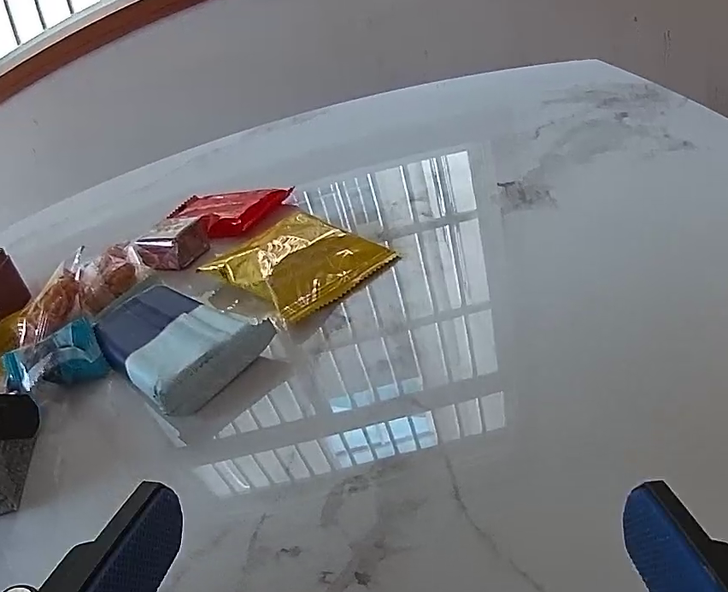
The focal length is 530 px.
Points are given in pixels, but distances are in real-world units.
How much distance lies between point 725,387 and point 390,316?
0.145 metres

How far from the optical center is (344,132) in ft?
1.685

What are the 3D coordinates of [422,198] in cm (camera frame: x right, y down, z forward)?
(3.7, -6.2, 33.1)

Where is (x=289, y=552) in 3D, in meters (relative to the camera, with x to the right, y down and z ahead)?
(-0.024, 0.079, 0.149)

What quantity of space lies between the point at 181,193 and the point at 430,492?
0.427m

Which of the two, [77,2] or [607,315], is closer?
[607,315]

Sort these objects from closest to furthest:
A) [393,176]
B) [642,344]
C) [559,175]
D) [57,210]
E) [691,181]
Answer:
[642,344] → [691,181] → [559,175] → [393,176] → [57,210]

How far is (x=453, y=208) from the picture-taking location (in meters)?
0.311

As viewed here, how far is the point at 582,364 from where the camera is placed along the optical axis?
7.19 inches

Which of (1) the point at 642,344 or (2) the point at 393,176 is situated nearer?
(1) the point at 642,344

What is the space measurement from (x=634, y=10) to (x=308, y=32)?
81.8cm

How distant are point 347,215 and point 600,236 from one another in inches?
6.32

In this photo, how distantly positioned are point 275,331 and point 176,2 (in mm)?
1115

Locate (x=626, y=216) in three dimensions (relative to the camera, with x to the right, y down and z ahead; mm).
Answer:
(141, -45, 258)

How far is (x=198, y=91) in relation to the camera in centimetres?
112.9

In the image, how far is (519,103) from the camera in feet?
1.544

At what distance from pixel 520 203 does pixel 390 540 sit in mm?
215

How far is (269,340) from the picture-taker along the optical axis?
23.3cm

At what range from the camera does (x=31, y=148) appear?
3.730ft

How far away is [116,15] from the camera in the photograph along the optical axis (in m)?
1.010

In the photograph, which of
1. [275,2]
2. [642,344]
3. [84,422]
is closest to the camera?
[642,344]

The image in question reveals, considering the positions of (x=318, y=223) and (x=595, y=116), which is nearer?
(x=318, y=223)

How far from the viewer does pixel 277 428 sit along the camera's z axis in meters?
0.195
